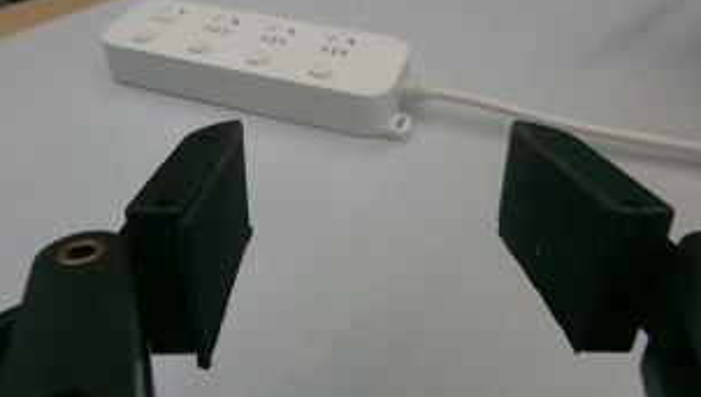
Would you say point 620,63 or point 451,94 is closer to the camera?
point 451,94

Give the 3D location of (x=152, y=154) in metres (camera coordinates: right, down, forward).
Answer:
(-0.119, -0.027, 0.300)

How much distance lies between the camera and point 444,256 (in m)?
0.249

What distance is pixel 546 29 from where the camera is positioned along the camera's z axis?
0.391 m

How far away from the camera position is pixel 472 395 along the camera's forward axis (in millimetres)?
204

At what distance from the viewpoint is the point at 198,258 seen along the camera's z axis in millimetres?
78

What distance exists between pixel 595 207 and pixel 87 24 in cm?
43.8

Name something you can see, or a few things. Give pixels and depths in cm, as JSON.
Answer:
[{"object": "power strip", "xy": [256, 61], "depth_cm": 30.7}]

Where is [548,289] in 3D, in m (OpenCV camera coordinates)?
(0.036, 0.017, 0.094)

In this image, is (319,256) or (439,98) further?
(439,98)

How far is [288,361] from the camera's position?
0.213 m

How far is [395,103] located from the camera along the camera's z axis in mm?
303

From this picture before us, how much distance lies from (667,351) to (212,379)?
0.578ft

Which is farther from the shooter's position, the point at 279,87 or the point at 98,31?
the point at 98,31

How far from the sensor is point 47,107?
33.1 centimetres

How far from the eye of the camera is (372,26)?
1.298ft

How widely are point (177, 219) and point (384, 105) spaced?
23.3 cm

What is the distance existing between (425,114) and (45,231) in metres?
0.228
